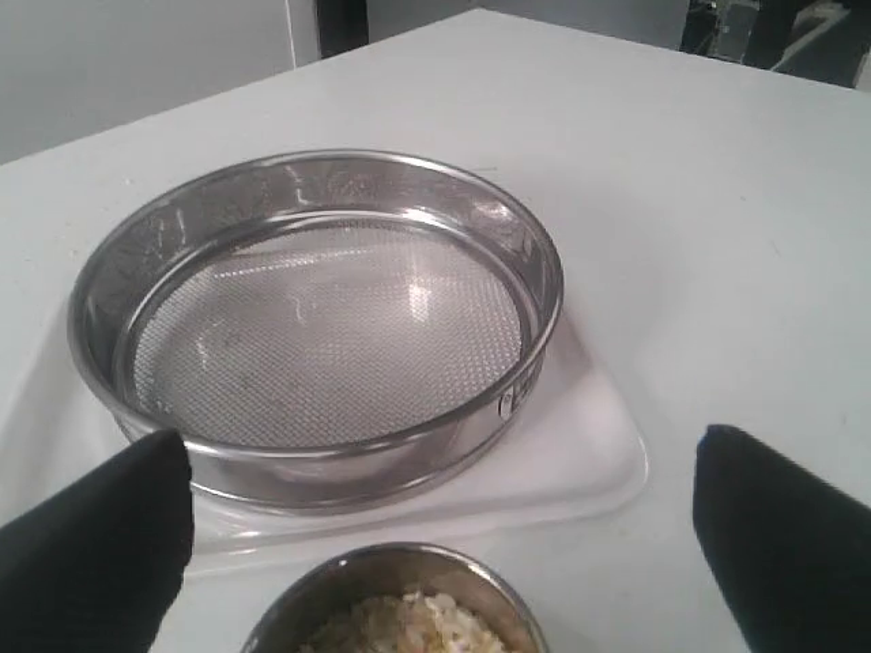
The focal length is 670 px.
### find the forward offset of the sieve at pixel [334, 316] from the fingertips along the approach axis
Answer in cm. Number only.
22.0

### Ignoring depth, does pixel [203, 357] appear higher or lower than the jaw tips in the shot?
higher

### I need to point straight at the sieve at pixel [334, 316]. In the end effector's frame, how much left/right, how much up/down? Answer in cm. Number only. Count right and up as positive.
(-5.3, -5.9)

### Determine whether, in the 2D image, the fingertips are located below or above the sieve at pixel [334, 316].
below

